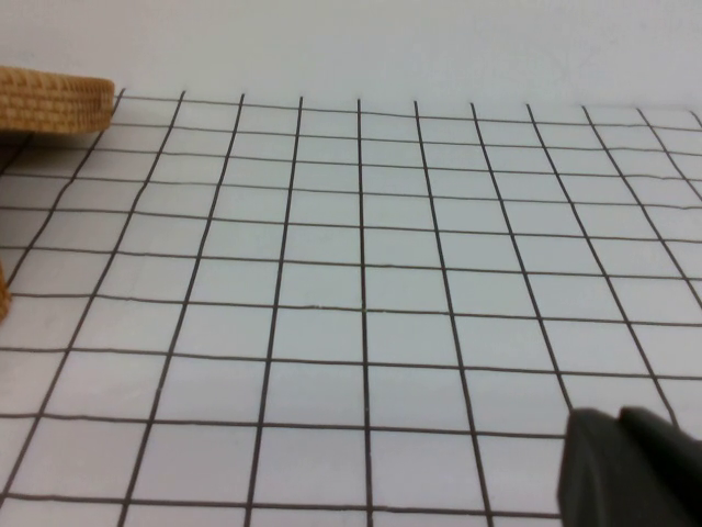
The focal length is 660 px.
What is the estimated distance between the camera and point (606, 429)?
103 millimetres

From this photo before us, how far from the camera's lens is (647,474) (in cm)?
9.1

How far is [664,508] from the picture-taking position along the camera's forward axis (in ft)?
0.272

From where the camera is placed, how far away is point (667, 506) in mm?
84
